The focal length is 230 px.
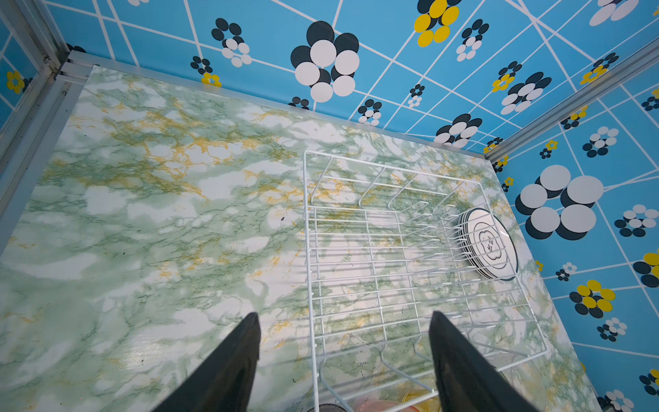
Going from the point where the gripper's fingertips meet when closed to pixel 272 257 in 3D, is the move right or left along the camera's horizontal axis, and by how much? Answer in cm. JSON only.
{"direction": "left", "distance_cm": 12.0}

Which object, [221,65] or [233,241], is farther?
[221,65]

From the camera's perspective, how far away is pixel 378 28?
1.511ft

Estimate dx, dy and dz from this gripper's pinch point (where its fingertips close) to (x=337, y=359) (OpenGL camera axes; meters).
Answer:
(-0.009, -0.201, -0.273)

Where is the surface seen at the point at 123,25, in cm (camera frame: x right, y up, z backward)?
(-37.6, 26.2, -39.1)

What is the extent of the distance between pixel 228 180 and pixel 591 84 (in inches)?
39.14

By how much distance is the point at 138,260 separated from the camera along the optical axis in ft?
1.026

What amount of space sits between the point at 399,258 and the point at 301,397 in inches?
11.36

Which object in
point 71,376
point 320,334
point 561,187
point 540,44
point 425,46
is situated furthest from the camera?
point 561,187

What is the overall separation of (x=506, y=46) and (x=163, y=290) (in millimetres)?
792

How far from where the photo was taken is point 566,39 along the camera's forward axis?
21.31 inches

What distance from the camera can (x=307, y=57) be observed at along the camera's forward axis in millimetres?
490

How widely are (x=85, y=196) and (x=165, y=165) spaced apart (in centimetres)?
10.0

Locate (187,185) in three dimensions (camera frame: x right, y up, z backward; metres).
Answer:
(-0.258, 0.009, -0.380)

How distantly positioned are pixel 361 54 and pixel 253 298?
0.489m

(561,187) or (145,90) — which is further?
(561,187)

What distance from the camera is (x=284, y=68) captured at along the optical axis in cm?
50.1

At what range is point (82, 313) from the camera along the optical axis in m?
0.272

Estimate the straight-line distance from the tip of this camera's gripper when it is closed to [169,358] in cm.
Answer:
32.3

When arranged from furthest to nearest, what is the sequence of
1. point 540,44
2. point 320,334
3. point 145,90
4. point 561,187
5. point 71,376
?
point 561,187 > point 540,44 > point 145,90 > point 320,334 > point 71,376

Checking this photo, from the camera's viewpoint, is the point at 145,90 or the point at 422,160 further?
the point at 422,160

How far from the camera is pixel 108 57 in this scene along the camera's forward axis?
42.7 cm

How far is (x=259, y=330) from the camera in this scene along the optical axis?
97 millimetres

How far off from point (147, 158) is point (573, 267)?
1077 mm

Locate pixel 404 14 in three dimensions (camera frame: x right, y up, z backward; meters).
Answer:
(0.116, 0.319, -0.446)

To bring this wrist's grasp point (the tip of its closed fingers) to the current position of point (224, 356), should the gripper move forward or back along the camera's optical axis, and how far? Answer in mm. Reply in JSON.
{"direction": "back", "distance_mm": 25}

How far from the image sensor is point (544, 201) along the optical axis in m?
0.760
